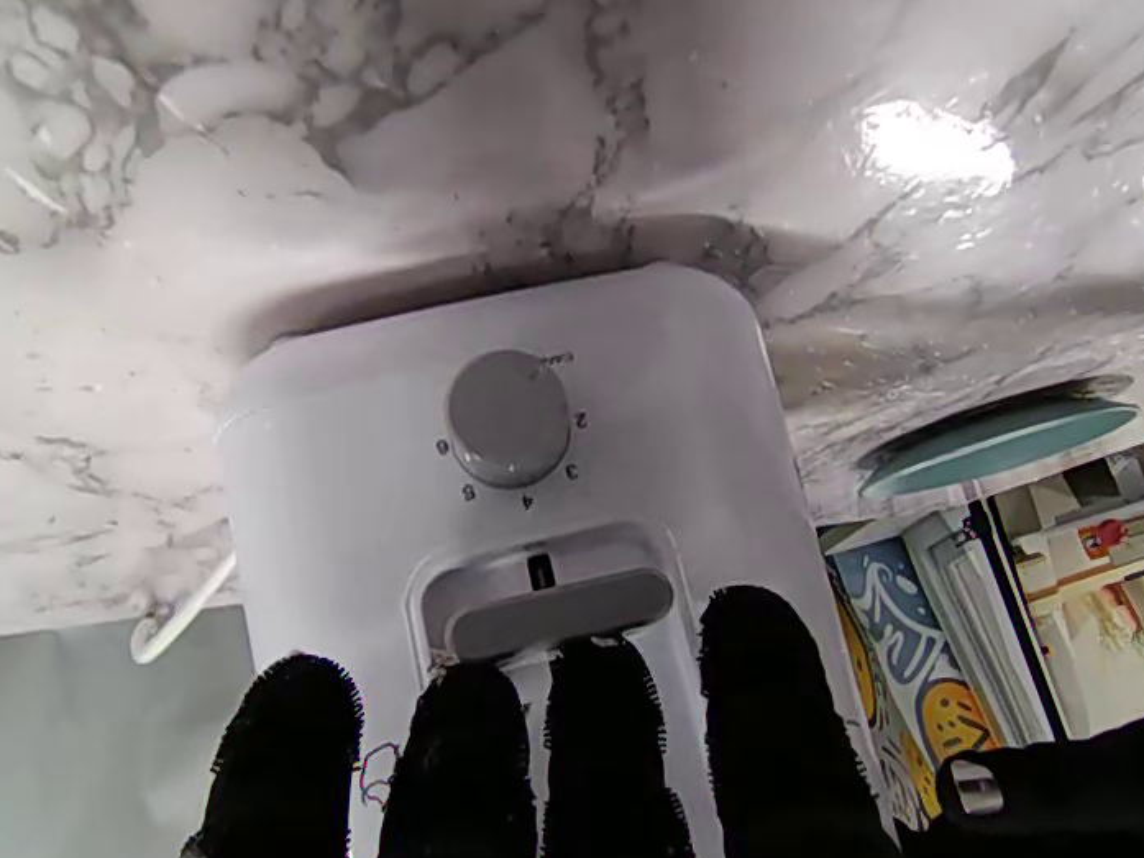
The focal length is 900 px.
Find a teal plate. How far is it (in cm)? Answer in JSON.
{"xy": [1018, 437], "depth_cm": 57.6}
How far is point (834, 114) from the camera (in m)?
0.191
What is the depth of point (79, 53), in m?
0.127
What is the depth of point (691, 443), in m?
0.199
